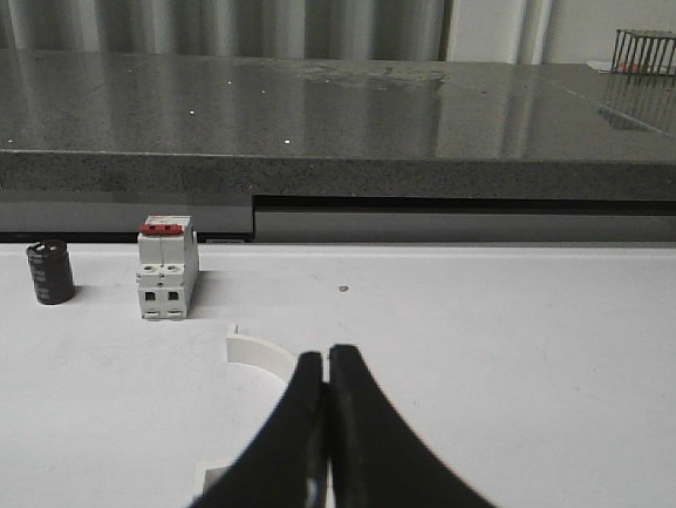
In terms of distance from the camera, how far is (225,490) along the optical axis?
0.227 ft

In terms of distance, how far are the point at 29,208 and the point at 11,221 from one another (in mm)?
25

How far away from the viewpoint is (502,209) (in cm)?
60.2

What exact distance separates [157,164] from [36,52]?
0.65 m

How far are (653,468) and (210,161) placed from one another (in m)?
0.41

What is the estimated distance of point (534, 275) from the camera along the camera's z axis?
1.813ft

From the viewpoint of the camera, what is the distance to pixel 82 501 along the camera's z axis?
1.016 feet

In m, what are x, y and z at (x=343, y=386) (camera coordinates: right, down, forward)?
(0.001, 0.022, 0.097)

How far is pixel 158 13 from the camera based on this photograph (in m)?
1.00

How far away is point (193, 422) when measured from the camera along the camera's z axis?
36.4 cm

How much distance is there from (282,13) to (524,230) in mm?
651

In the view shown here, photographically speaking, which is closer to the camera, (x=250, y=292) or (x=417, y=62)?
(x=250, y=292)

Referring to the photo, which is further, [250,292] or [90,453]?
[250,292]

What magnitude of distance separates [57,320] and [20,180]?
158 mm

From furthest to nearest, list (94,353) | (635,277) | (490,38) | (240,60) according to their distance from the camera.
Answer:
(490,38) > (240,60) > (635,277) > (94,353)

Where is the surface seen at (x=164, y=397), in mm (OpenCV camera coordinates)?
(-115, 94, 383)

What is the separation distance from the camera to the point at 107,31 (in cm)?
101.3

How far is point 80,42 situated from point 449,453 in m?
0.99

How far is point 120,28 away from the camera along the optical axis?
102.7 centimetres

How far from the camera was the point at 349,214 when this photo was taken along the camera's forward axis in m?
0.58

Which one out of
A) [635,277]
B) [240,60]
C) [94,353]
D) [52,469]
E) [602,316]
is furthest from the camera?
[240,60]

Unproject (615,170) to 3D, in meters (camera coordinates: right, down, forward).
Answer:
(0.263, -0.079, 0.557)
